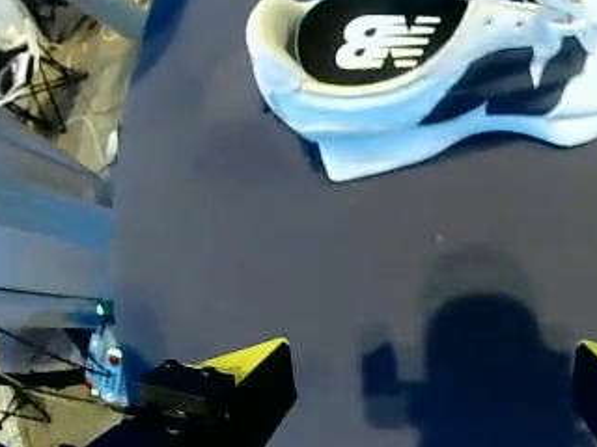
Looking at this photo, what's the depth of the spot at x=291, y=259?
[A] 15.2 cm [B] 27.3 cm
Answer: [B]
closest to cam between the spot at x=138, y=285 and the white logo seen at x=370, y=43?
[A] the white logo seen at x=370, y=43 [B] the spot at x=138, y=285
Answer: [A]
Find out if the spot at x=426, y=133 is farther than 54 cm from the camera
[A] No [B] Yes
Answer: [A]
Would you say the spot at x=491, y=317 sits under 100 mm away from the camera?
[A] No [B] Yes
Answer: [A]
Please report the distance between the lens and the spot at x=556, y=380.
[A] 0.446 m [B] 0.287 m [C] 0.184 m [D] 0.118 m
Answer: [C]
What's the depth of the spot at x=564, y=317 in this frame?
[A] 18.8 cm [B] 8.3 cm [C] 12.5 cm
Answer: [A]
